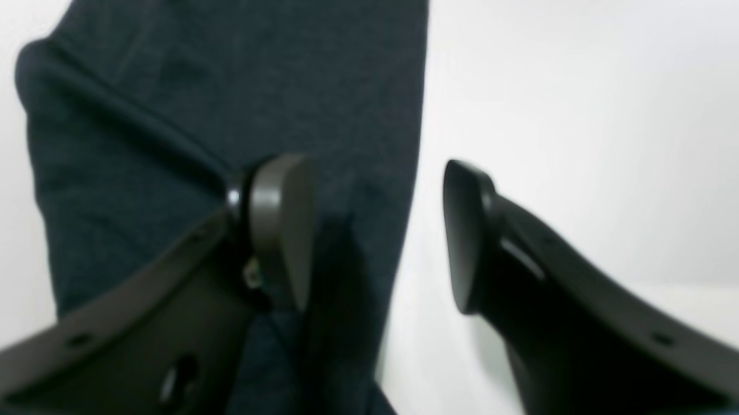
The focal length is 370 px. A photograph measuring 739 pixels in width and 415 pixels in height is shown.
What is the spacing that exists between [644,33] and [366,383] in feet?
0.670

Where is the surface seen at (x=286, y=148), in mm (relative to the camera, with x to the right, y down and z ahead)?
(-33, -24, 149)

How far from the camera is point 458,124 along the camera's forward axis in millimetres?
158

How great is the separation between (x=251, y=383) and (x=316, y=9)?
0.153 meters

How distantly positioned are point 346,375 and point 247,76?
0.406 feet

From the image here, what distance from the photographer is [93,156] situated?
0.461 feet

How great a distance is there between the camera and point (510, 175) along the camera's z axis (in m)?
0.156

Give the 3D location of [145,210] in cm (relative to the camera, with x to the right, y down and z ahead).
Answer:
(-8.3, 0.1, 13.7)

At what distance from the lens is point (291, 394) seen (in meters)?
0.131

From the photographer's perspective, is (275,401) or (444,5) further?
(444,5)

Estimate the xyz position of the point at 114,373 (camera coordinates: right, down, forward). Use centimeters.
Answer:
(-3.7, 2.4, 5.3)

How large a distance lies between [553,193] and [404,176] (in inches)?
2.56

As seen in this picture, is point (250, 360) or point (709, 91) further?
point (709, 91)

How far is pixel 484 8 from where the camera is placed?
6.62 inches

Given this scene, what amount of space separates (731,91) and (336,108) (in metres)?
0.192

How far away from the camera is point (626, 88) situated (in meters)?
0.169

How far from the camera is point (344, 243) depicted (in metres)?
0.145

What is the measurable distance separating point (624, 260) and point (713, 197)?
0.184 ft

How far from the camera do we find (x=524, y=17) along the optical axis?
170 mm

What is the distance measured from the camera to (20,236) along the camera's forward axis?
133mm
